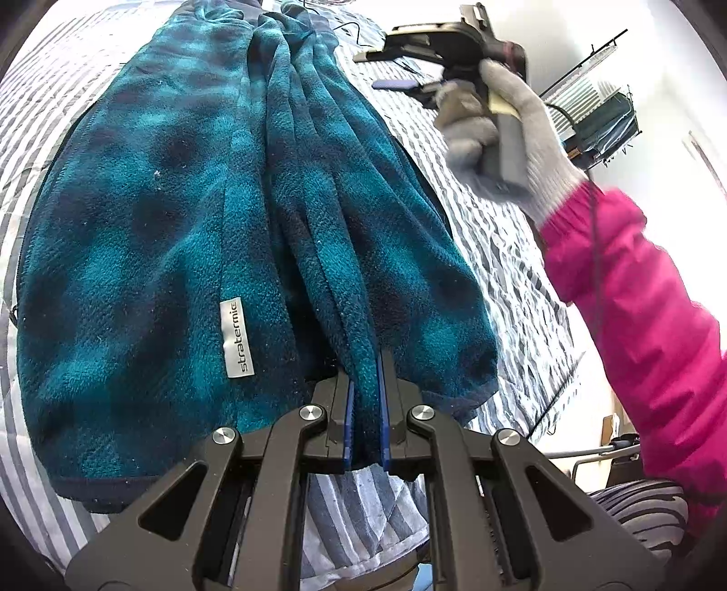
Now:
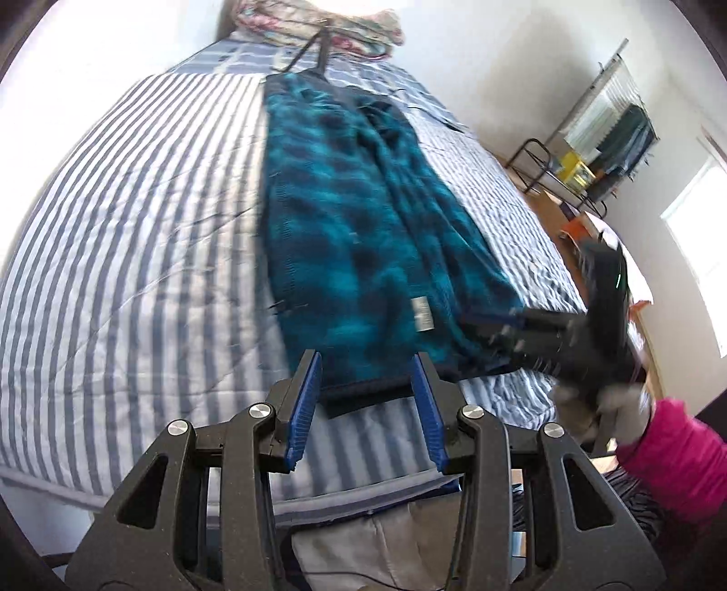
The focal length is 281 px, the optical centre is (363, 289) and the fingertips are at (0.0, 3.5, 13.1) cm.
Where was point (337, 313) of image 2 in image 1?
[69, 335]
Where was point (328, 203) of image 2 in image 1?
[144, 128]
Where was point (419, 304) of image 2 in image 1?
[228, 316]
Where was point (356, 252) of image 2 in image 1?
[151, 206]
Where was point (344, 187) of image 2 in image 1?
[190, 105]
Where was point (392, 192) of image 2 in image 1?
[267, 106]
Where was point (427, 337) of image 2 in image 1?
[246, 391]
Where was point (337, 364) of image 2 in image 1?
[61, 439]
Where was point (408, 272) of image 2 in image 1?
[229, 240]
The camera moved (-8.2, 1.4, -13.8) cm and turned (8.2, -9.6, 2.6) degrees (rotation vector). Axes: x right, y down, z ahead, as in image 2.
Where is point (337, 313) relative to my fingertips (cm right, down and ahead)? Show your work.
Same point in image 1: (69, 335)
Lens distortion: too large to triangulate
Depth by eye ≈ 21.4 cm
Right of the camera = (x - centre x) * depth / focal length = (337 - 363) * 21.4 / 281 = -2.0 cm
Down from the camera = (y - centre y) * depth / focal length = (313 - 289) * 21.4 / 281 = 1.8 cm
From the fingertips = (right, down, depth) - fingertips = (-2.0, 1.8, 21.4) - (0.0, 3.5, 13.1) = (-2.0, -1.7, 8.3) cm
Between the fingers? no
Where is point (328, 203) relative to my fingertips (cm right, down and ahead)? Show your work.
Same point in image 1: (144, 128)
Lens distortion: too large to triangulate
Depth by eye ≈ 28.1 cm
Right of the camera ≈ -3.6 cm
Down from the camera ≈ -8.9 cm
From the fingertips = (right, down, depth) - fingertips = (-3.6, -8.9, 28.1) - (0.0, 3.5, 13.1) = (-3.6, -12.4, 15.0) cm
Between the fingers? no
